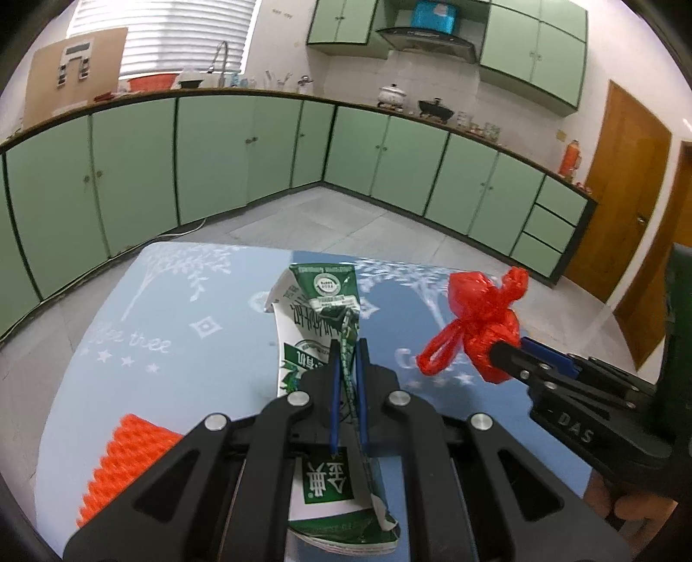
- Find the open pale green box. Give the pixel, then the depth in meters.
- I don't see an open pale green box.
- How much larger is the depth of point (422, 255) than that of point (230, 294) in meters? A rough figure will do.
- Along the optical axis, point (422, 255) is offset behind point (230, 294) by 1.3 m.
- How far off is the table at (181, 311) from whoever took this picture in meters? A rough figure will do.
- The table at (181, 311) sits 0.2 m from the camera.
